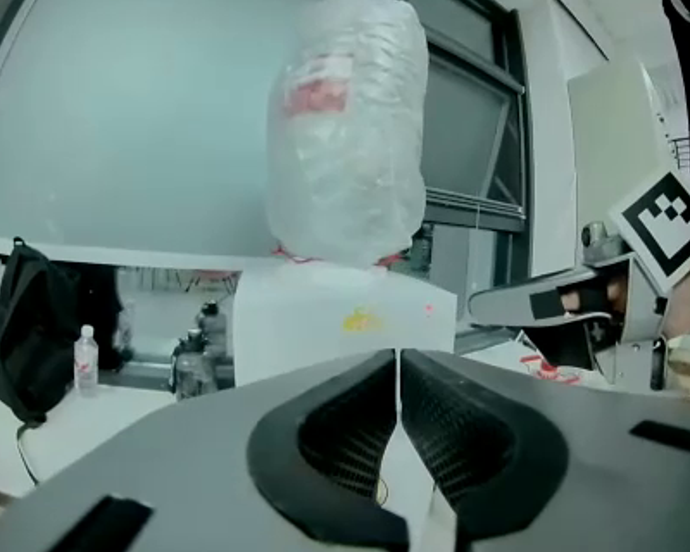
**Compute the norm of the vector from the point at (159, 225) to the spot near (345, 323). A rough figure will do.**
About 85 centimetres.

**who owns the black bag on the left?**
Can't tell who owns it from the photo.

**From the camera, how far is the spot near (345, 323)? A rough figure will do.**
About 33 centimetres.

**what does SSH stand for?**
Secure Shell

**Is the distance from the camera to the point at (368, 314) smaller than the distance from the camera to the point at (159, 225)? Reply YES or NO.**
YES.

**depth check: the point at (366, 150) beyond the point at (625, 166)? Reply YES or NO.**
NO.

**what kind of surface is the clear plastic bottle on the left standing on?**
It's standing on a white tabletop.

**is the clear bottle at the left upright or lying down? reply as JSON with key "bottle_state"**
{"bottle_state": "upright"}

